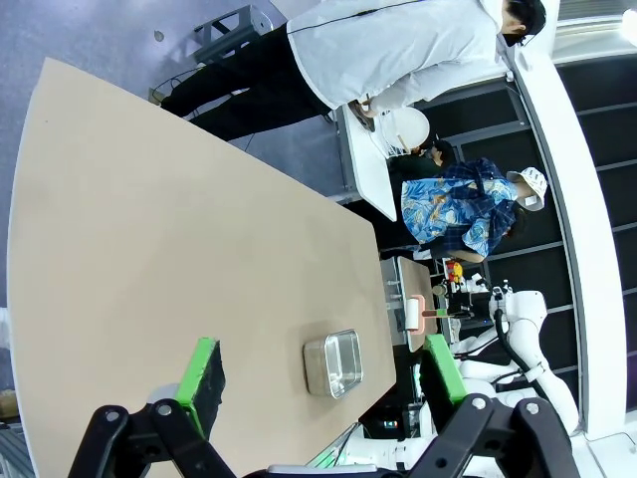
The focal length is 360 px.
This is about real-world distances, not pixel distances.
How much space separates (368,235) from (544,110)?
13.568 feet

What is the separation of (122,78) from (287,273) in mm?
1242

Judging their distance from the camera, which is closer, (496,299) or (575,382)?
(496,299)

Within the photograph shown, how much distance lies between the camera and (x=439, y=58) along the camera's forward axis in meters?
0.95

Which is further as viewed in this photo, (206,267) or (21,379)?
(206,267)

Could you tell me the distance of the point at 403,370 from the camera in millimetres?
2035

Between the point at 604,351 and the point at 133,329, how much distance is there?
185.65 inches

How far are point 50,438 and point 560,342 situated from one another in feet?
16.00

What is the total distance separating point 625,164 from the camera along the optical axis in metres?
3.30

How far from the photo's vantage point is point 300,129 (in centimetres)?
290.3

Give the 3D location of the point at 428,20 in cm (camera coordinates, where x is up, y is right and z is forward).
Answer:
(64.4, 32.0, 87.0)

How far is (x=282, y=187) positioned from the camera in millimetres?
744

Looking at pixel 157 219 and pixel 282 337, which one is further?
pixel 282 337

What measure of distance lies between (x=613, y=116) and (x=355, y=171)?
14.704 ft

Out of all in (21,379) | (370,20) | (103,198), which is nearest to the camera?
(21,379)

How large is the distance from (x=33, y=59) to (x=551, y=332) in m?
5.18

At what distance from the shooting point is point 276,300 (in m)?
0.64

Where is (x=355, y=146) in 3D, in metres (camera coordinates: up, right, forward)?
(0.384, 0.151, 1.383)

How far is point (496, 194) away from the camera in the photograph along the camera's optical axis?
175.3 cm

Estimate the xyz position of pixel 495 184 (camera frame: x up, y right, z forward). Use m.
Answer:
(0.319, 0.946, 1.753)

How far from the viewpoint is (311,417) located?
649mm

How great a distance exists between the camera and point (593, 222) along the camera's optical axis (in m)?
3.48

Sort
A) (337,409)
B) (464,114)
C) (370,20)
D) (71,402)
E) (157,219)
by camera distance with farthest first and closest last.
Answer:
(464,114) > (370,20) > (337,409) > (157,219) > (71,402)
